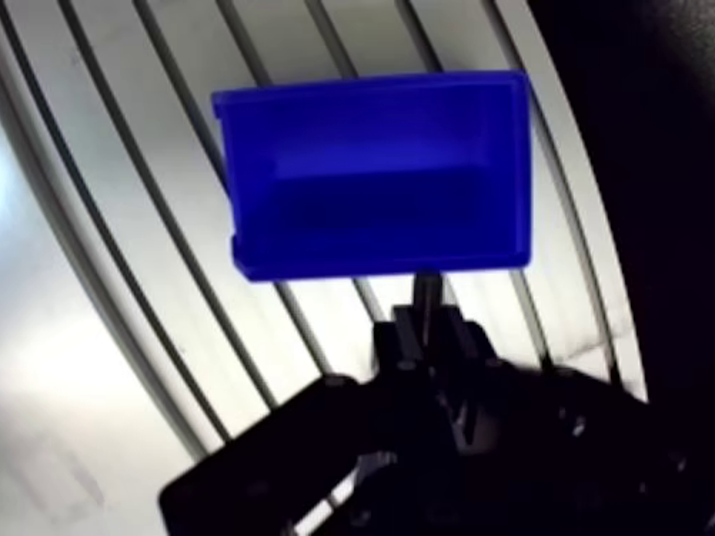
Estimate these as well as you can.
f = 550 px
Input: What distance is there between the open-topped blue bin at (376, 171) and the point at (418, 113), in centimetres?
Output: 4.6 cm.
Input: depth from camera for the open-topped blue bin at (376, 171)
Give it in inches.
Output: 13.4 in.
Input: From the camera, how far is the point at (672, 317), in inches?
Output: 54.9 in.
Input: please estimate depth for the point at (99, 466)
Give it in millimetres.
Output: 412 mm.
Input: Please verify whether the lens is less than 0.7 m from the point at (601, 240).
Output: Yes.
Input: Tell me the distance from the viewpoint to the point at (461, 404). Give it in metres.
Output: 0.145 m.
